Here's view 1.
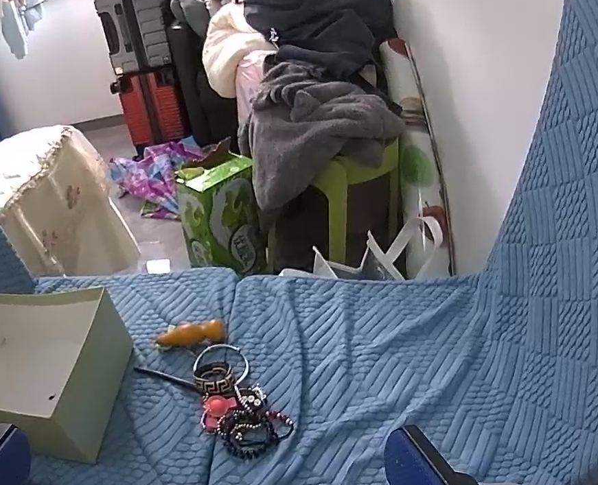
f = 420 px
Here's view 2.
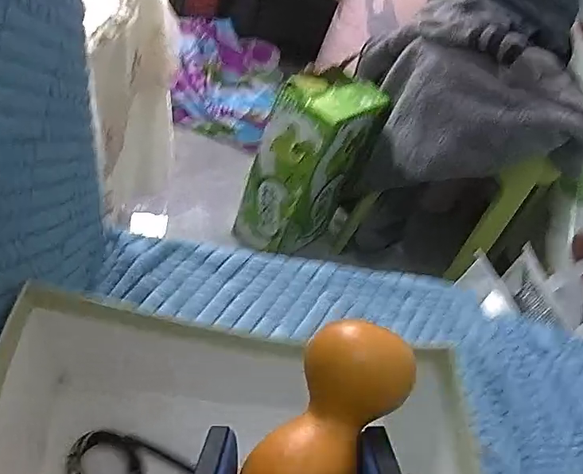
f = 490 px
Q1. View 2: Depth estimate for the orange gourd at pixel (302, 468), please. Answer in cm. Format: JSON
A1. {"estimate_cm": 9.9}

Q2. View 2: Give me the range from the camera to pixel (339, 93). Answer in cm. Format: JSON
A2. {"estimate_cm": 78.3}

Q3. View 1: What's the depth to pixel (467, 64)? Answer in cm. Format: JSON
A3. {"estimate_cm": 72.8}

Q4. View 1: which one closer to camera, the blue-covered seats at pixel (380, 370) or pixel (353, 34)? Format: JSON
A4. {"estimate": "blue-covered seats at pixel (380, 370)"}

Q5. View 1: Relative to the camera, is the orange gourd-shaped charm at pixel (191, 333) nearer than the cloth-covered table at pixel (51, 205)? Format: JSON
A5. {"estimate": true}

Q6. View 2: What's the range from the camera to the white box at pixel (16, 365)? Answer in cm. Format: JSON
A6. {"estimate_cm": 21.3}

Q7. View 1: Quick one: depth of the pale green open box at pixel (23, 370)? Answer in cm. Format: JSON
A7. {"estimate_cm": 47.2}

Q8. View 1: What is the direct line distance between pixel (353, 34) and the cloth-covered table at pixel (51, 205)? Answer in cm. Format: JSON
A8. {"estimate_cm": 79.3}

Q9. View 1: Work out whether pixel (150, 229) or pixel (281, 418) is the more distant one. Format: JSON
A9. {"estimate": "pixel (150, 229)"}

